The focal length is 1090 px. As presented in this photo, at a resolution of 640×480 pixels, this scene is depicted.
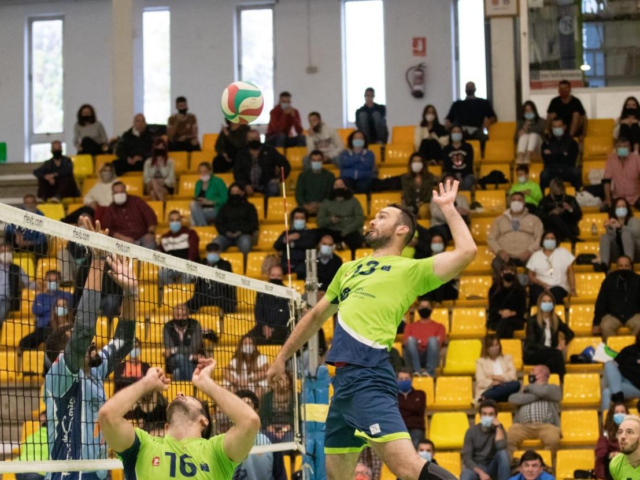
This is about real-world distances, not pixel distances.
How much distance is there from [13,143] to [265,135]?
8.67 meters

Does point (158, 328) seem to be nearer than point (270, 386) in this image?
No

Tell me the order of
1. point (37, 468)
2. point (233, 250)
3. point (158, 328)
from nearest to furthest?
1. point (37, 468)
2. point (158, 328)
3. point (233, 250)

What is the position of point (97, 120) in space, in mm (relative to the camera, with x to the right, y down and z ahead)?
(-6115, -3305, 30076)

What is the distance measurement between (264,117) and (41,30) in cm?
751

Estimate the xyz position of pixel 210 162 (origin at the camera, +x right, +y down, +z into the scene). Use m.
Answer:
(-2.44, -1.71, 24.25)

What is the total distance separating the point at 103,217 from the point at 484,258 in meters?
7.37

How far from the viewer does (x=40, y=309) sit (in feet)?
60.0

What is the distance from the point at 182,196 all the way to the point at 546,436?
1033 cm

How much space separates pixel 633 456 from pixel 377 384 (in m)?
4.86

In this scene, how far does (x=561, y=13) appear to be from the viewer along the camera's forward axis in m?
24.6

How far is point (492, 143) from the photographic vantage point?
23881 mm

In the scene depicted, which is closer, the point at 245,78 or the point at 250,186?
the point at 250,186

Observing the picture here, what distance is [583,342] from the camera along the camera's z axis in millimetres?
17915

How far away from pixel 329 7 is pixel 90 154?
934 cm

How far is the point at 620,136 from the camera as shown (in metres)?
22.4

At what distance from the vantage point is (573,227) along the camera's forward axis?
2046 cm

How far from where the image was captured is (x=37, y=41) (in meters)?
32.5

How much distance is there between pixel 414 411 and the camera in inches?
641

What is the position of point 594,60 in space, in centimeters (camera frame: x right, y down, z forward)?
(618, -404, 2464)

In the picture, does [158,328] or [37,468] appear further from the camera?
[158,328]

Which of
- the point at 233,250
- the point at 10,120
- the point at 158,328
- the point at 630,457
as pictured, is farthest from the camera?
the point at 10,120

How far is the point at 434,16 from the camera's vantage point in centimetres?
3088
